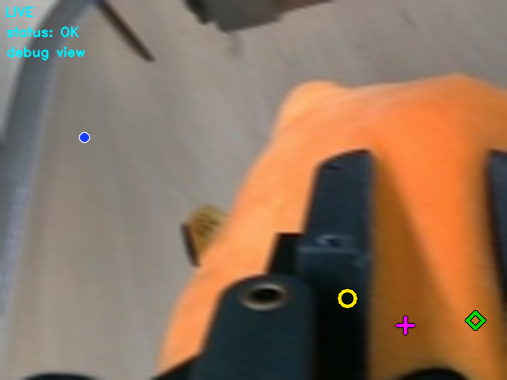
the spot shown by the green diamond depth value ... 76 mm
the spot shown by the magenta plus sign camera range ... 78 mm
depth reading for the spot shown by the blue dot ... 148 mm
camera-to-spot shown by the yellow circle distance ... 71 mm
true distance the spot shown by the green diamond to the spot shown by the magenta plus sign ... 9 mm
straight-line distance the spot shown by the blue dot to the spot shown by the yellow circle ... 94 mm
